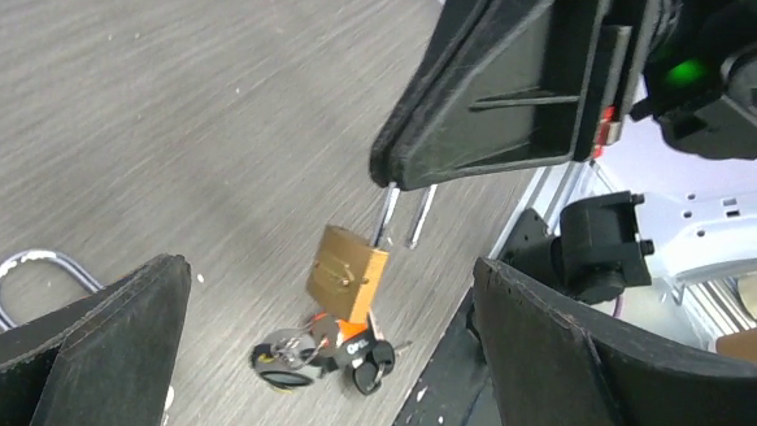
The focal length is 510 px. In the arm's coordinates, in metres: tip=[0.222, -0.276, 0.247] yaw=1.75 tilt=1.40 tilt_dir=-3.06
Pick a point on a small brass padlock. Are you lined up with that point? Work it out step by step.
Small brass padlock: at (348, 266)
Going straight down, the gripper lands at: (146, 382)
Error right in the picture ~ 0.012 m
Error up in the picture ~ 0.007 m
Picture right, in the arm's axes = (cos(yaw), sin(yaw)) = (cos(1.75), sin(1.75)) = (-0.178, 0.984)
Picture up, in the arm's axes = (-sin(yaw), cos(yaw)) = (-0.984, -0.178)
Move = error right * picture right + error up * picture up = 0.012 * (-0.178, 0.984) + 0.007 * (-0.984, -0.178) = (-0.009, 0.011) m
Target = tip + move = (0.222, -0.276) + (-0.009, 0.011) = (0.213, -0.265) m
Length of the move = sqrt((-0.009)**2 + 0.011**2) = 0.014 m
Lined up (within 0.02 m)? 0.014 < 0.02, so yes
